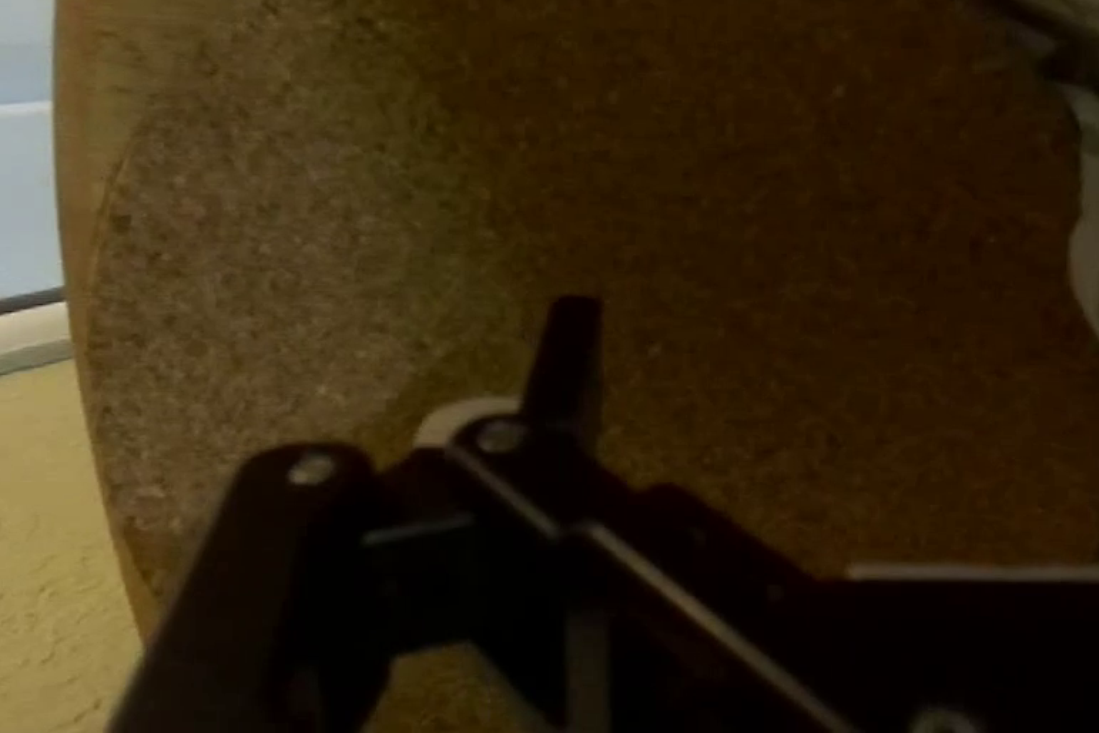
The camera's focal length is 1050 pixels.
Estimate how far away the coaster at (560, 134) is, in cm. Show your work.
Physical size ≈ 16.9 cm
Opposite edges: (99, 249), (1074, 195)
Size in the image = √((1074 − 99)² + (249 − 195)²) = 976 px
Depth = focal length × physical size ÷ size in the image = 1050 × 16.9 ÷ 976 = 18.2 cm
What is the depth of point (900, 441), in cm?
19.5
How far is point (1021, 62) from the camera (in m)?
0.188
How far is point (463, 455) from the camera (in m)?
0.112
